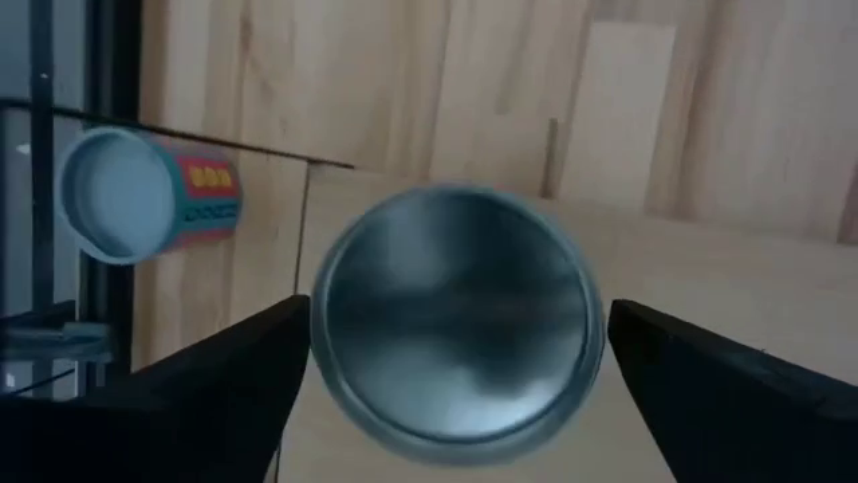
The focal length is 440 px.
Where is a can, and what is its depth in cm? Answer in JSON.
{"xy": [456, 322], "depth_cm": 9.5}
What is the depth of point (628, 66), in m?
0.219
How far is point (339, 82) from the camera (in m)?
0.240
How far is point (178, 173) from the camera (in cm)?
20.8
